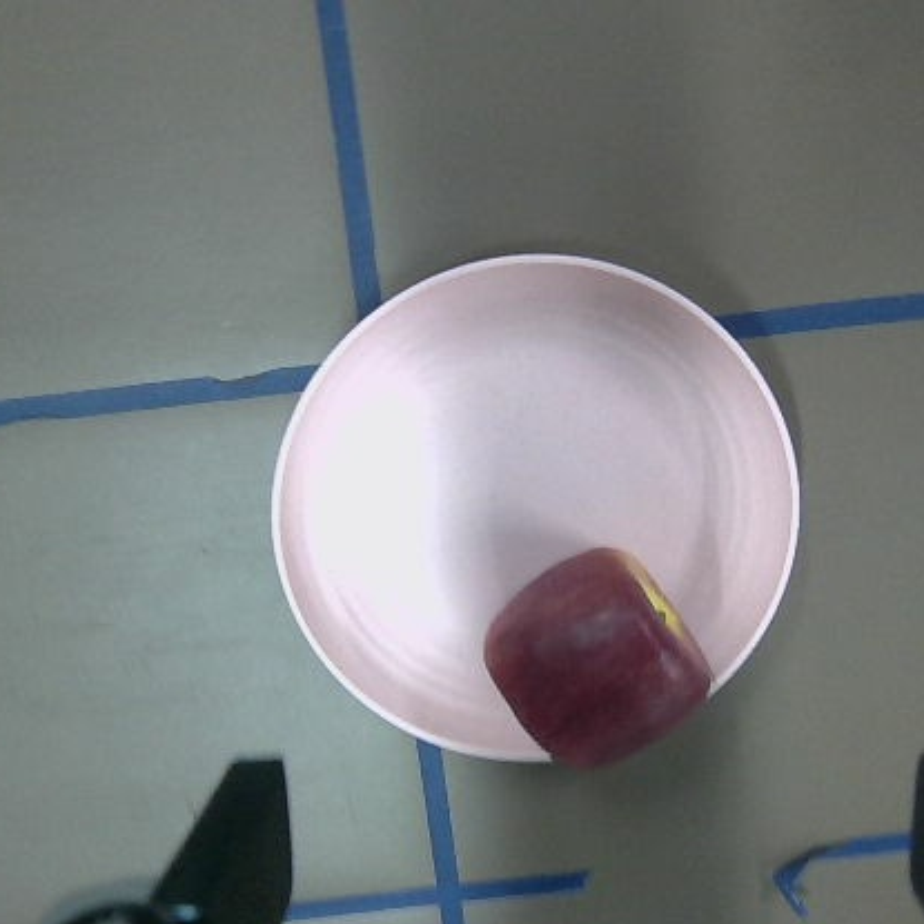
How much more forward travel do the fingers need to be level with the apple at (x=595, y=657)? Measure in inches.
7.4 inches
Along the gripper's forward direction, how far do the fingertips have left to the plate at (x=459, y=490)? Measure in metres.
0.255 metres
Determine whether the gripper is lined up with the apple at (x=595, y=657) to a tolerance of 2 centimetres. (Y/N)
N
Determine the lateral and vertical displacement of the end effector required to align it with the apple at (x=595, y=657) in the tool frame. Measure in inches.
0.3 inches right, 1.7 inches down
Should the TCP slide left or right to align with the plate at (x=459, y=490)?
left
